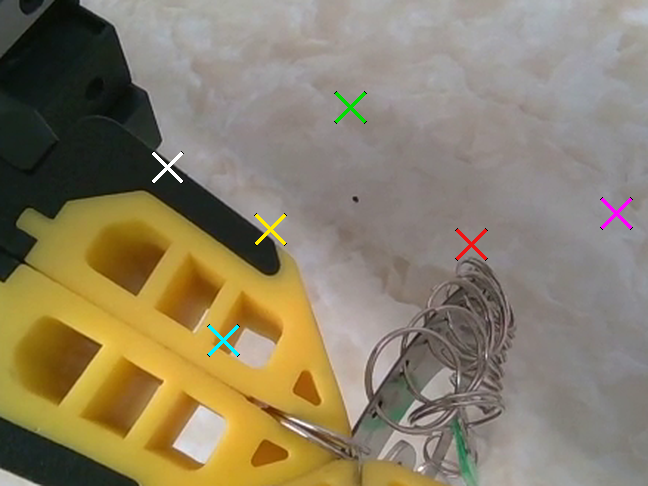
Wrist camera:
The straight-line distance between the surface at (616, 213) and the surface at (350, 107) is 16.2 cm.
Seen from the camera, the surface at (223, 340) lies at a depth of 10.2 cm.
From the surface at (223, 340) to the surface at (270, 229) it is 22.5 cm.
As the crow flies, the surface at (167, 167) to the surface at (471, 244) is 21.3 cm.
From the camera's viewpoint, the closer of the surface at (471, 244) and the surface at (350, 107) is the surface at (471, 244).
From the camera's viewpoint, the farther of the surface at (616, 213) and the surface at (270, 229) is the surface at (270, 229).
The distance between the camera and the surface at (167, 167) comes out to 9.7 cm.
